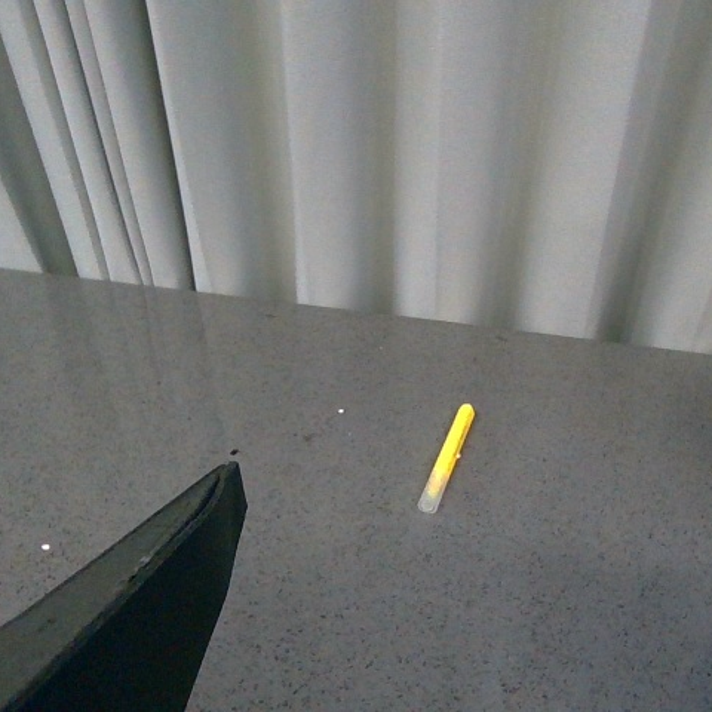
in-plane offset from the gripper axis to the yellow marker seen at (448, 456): right: 1.2 cm, then down: 24.3 cm
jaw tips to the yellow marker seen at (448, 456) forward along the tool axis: 31.2 cm
